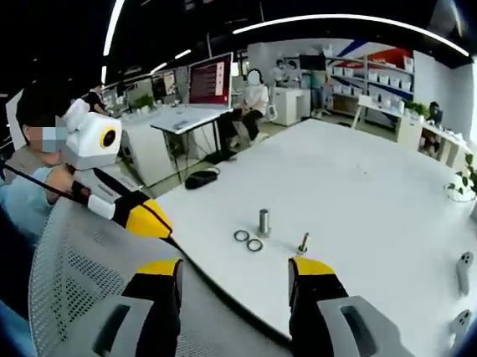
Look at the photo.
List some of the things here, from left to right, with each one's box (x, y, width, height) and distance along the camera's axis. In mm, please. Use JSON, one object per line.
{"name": "computer monitor", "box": [189, 53, 44, 55], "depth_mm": 722}
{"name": "metal cylinder", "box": [258, 209, 12, 29], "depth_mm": 360}
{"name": "computer monitor", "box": [299, 54, 27, 17], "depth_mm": 2992}
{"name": "white storage bin", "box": [322, 44, 11, 14], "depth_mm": 3577}

